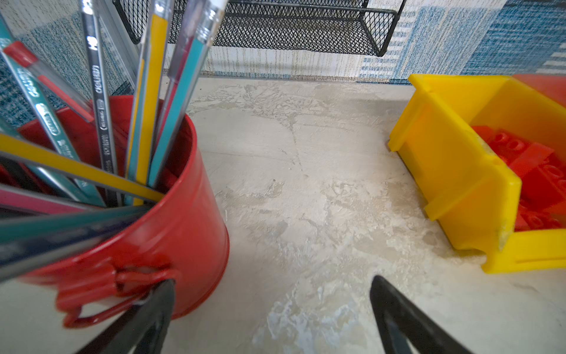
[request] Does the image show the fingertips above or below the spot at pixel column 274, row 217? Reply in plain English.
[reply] In the image, the fingertips are below the spot at pixel column 274, row 217.
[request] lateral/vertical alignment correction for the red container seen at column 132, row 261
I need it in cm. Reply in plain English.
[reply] Go 5.7 centimeters left and 2.2 centimeters up.
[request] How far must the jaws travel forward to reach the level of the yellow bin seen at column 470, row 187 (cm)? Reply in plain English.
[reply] Approximately 6.5 centimeters.
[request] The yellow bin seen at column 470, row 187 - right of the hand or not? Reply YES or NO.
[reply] YES
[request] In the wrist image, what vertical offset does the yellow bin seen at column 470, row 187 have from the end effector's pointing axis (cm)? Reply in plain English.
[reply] Moving 1.1 centimeters up aligns it.
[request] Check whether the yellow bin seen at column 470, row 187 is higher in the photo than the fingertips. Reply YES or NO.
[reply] YES.
